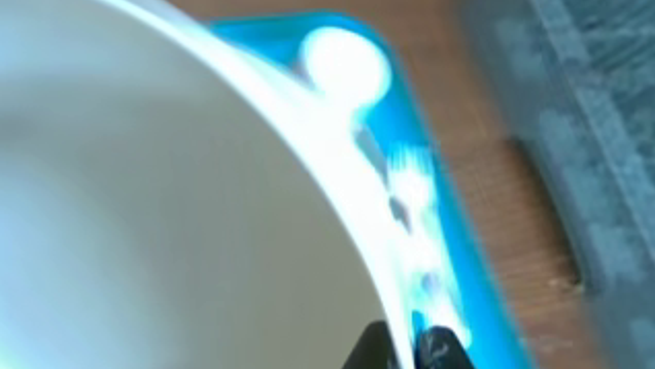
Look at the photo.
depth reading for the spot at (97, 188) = 133 millimetres
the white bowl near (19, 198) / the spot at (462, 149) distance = 482 millimetres
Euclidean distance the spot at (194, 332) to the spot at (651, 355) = 511 millimetres
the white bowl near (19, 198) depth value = 134 millimetres
